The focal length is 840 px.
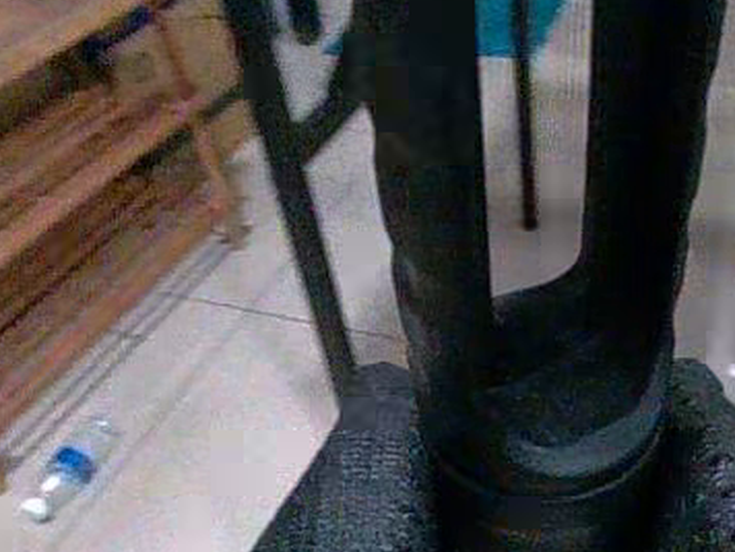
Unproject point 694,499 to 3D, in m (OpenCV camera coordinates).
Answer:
(0.029, 0.020, 0.070)

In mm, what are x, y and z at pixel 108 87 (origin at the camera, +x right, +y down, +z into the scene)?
(-391, -285, 1353)

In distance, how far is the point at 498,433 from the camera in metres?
0.070

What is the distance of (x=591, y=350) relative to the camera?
0.235 feet

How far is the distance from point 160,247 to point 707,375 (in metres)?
1.363

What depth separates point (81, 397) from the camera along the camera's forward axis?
3.928 ft

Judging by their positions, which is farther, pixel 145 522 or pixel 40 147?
pixel 40 147

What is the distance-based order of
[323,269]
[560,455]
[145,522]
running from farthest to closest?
[145,522] → [323,269] → [560,455]

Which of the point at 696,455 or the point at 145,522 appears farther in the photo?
the point at 145,522

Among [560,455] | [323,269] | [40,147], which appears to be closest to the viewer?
[560,455]

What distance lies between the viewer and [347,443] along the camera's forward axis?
0.077 meters

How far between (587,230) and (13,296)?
129.3 centimetres

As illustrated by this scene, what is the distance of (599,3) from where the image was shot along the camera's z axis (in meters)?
0.064

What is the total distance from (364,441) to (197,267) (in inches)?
51.79

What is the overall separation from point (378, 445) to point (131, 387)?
3.828 feet

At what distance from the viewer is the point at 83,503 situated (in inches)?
41.39

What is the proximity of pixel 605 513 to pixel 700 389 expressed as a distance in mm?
17

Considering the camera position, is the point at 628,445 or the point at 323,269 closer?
the point at 628,445

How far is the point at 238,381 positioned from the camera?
1.149 meters

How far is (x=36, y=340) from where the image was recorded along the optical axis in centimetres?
125.6

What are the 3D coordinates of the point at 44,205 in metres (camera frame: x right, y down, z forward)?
(-0.395, -0.085, 1.096)

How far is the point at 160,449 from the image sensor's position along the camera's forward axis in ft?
3.570
